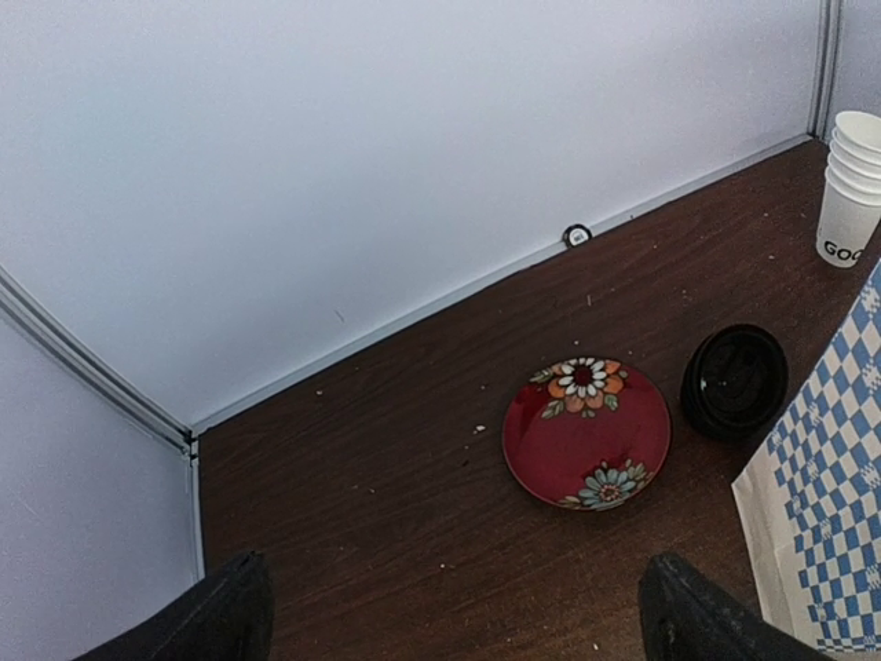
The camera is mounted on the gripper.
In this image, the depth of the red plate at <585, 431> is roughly 41.6 centimeters.
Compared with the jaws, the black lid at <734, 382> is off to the right.
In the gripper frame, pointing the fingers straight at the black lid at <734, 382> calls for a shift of 23.7 centimeters to the right and 8.5 centimeters down.
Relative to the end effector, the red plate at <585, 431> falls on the right.
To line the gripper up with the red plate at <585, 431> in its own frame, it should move 12.0 centimeters to the right and 15.9 centimeters down.
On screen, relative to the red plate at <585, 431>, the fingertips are lower.
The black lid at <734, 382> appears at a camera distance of 34.5 centimeters.
